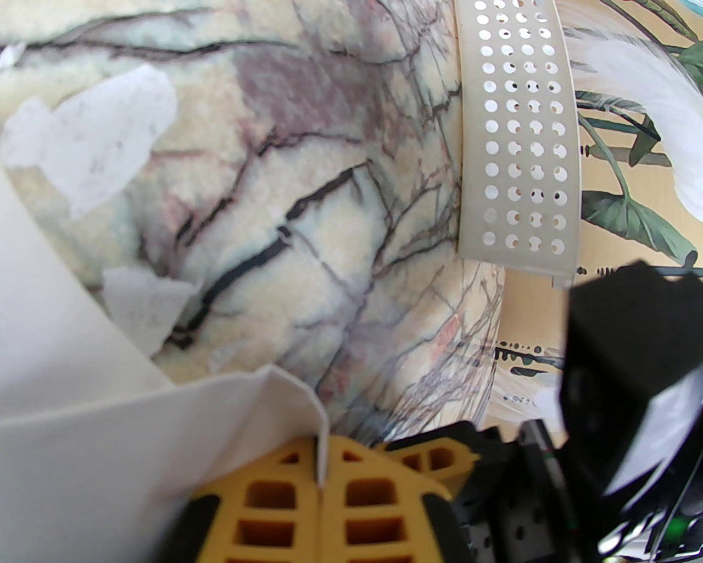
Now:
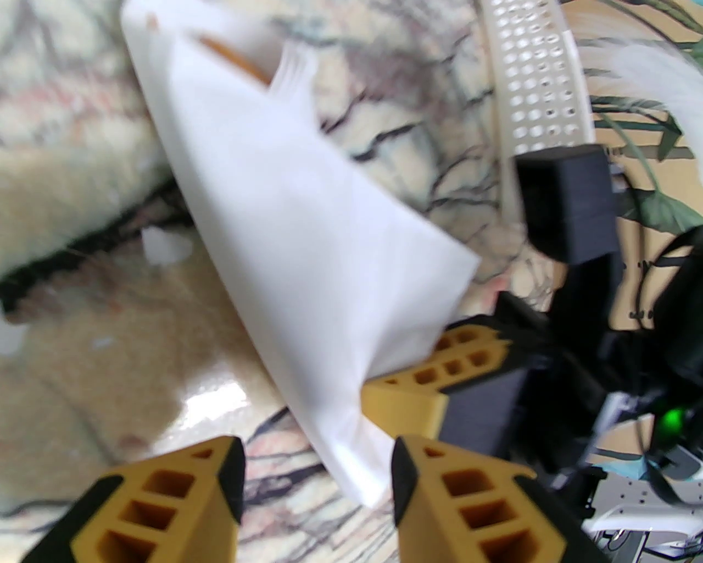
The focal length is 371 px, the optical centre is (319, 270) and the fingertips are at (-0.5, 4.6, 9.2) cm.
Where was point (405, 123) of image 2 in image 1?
[340, 171]
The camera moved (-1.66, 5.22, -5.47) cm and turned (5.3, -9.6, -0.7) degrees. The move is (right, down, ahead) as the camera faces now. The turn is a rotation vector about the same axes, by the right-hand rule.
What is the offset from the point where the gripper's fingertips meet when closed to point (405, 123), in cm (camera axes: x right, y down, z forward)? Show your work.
Same point in image 1: (340, 171)
Lens distortion: too large to triangulate
Estimated depth ≈ 16.9 cm
Right of the camera ≈ 4.3 cm
Down from the camera ≈ -7.3 cm
Offset = (right, down, depth) − fingertips = (4.3, -7.3, 16.9) − (-0.5, 4.6, 9.2) = (4.8, -11.9, 7.7) cm
Between the fingers? no
